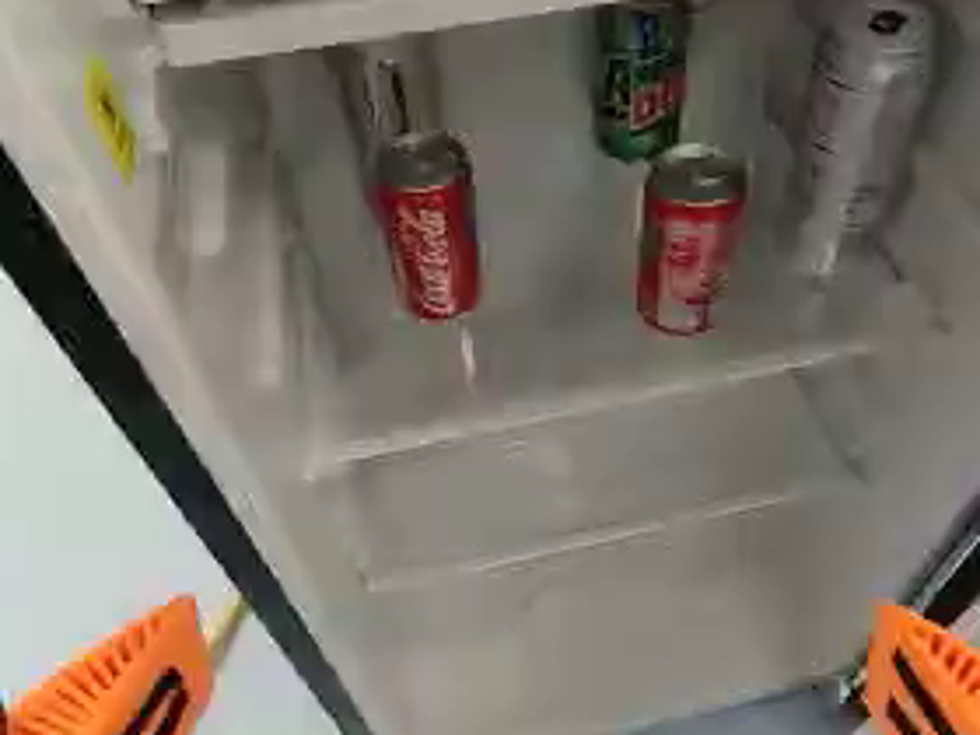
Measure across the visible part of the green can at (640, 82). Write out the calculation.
Real span ~ 6.4 cm
Opposite edges: (593, 82), (684, 82)
Span in the image = 684 - 593 = 91 px
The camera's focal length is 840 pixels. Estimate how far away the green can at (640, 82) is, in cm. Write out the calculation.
Distance from the camera = focal length * real span / span in the image = 840 * 6.4 / 91 = 59.1 cm
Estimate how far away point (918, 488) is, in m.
0.593
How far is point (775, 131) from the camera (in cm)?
65.3
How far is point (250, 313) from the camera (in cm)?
41.1
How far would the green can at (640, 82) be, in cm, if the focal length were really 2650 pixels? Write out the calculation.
Distance from the camera = focal length * real span / span in the image = 2650 * 6.4 / 91 = 186.4 cm
